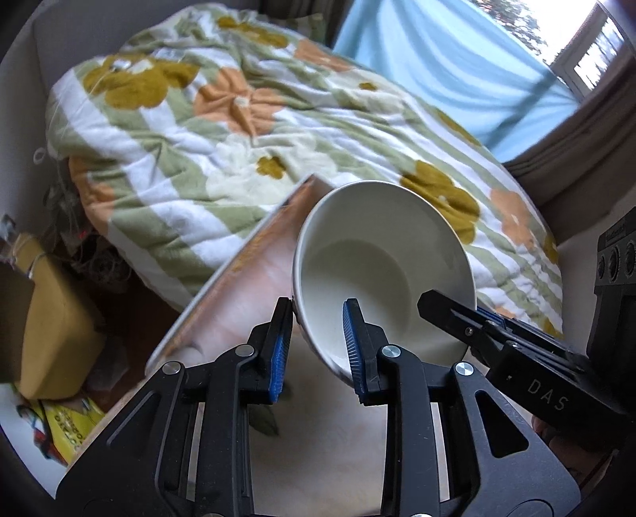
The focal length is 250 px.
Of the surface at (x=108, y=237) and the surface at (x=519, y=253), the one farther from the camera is the surface at (x=519, y=253).
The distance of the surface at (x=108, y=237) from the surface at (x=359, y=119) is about 0.69 m.
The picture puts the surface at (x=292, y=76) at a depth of 0.59 m.
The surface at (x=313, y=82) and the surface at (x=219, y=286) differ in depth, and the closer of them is the surface at (x=219, y=286).
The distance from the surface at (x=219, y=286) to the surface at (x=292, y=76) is 0.68 m.
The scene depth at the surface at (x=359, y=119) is 0.63 m.
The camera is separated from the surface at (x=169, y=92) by 0.41 m.
